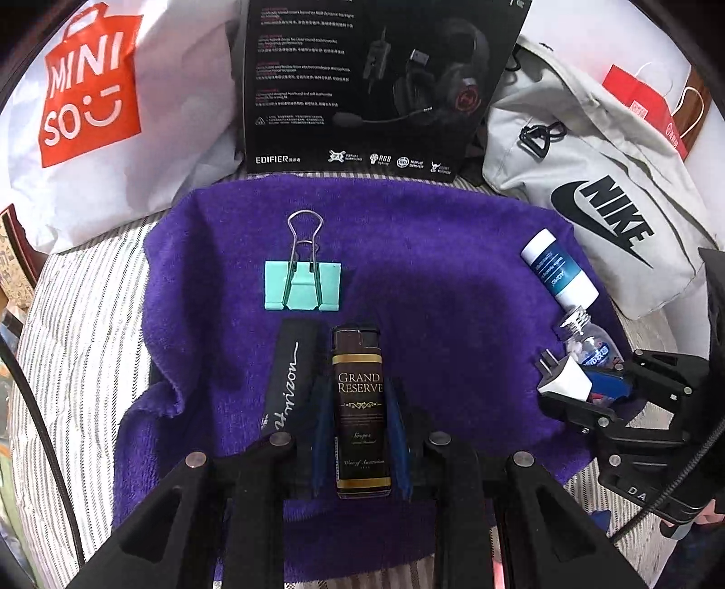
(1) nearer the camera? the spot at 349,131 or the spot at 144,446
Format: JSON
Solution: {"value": "spot at 144,446"}
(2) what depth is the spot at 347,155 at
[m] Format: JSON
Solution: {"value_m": 0.218}
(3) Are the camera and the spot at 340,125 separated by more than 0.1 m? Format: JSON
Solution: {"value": true}
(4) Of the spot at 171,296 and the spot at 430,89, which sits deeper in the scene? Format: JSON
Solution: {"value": "spot at 430,89"}
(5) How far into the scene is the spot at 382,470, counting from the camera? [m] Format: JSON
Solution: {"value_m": 0.100}
